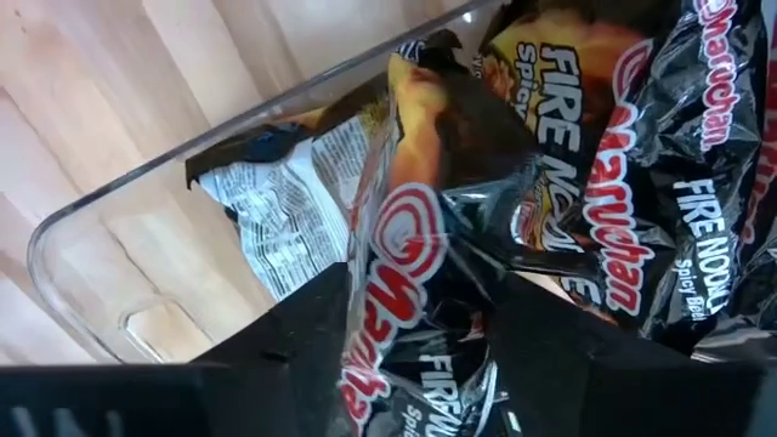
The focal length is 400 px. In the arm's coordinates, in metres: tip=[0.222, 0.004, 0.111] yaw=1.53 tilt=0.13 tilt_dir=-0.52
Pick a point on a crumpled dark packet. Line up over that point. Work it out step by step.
Crumpled dark packet: at (413, 291)
Spot straight below the gripper: (423, 285)
Offset right in the picture ≈ -0.003 m
Offset up in the picture ≈ 0.011 m
Picture right, in the arm's axes = (cos(yaw), sin(yaw)) = (cos(1.53), sin(1.53)) = (0.041, 0.999)
Picture up, in the arm's axes = (-sin(yaw), cos(yaw)) = (-0.999, 0.041)
Move = offset right × picture right + offset up × picture up = -0.003 × (0.041, 0.999) + 0.011 × (-0.999, 0.041) = (-0.011, -0.003) m
Goal = tip + move = (0.222, 0.004) + (-0.011, -0.003) = (0.211, 0.001) m
Length of the move = √((-0.011)² + (-0.003)²) = 0.011 m
Lined up before moving (within 0.02 m)? 0.011 < 0.02, so yes
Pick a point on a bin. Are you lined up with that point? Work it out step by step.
Bin: at (73, 291)
Spot straight below the gripper: (423, 285)
Offset right in the picture ≈ -0.228 m
Offset up in the picture ≈ -0.100 m
Picture right, in the arm's axes = (cos(yaw), sin(yaw)) = (cos(1.53), sin(1.53)) = (0.041, 0.999)
Picture up, in the arm's axes = (-sin(yaw), cos(yaw)) = (-0.999, 0.041)
Move = offset right × picture right + offset up × picture up = -0.228 × (0.041, 0.999) + (-0.100) × (-0.999, 0.041) = (0.091, -0.232) m
Goal = tip + move = (0.222, 0.004) + (0.091, -0.232) = (0.313, -0.228) m
Length of the move = √(0.091² + (-0.232)²) = 0.249 m
Lined up (within 0.02 m)? 0.249 ≥ 0.02, so no
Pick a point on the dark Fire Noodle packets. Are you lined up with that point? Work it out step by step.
Dark Fire Noodle packets: at (607, 208)
Spot straight below the gripper: (423, 285)
Offset right in the picture ≈ 0.057 m
Offset up in the picture ≈ 0.012 m
Picture right, in the arm's axes = (cos(yaw), sin(yaw)) = (cos(1.53), sin(1.53)) = (0.041, 0.999)
Picture up, in the arm's axes = (-sin(yaw), cos(yaw)) = (-0.999, 0.041)
Move = offset right × picture right + offset up × picture up = 0.057 × (0.041, 0.999) + 0.012 × (-0.999, 0.041) = (-0.010, 0.057) m
Goal = tip + move = (0.222, 0.004) + (-0.010, 0.057) = (0.212, 0.061) m
Length of the move = √((-0.010)² + 0.057²) = 0.058 m
Lined up (within 0.02 m)? 0.058 ≥ 0.02, so no
